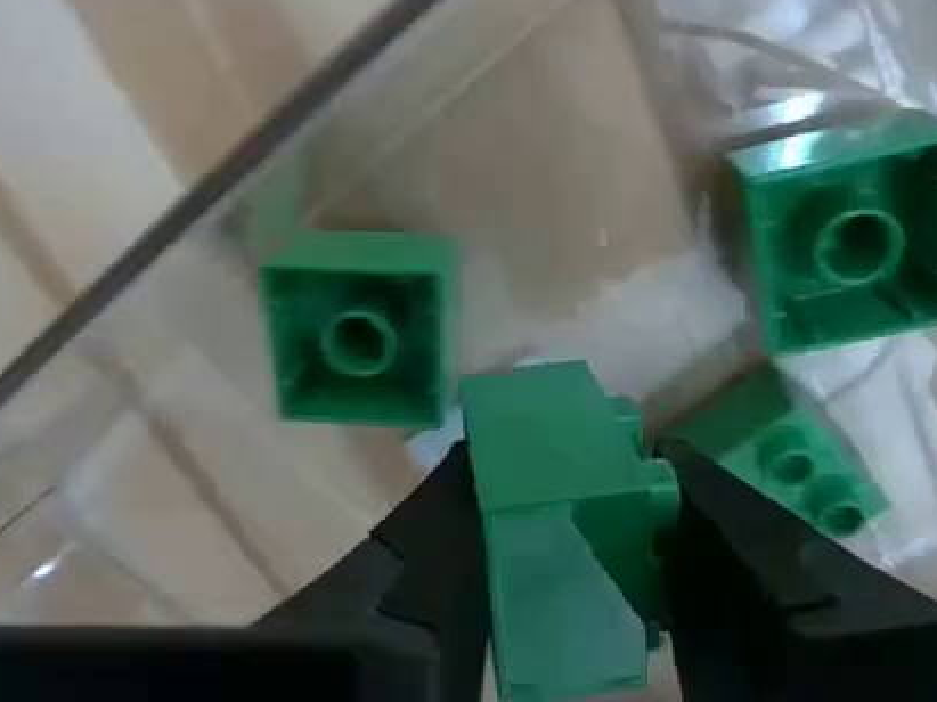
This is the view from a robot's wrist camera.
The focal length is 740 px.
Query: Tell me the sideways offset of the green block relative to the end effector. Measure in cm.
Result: Left by 0.3 centimetres
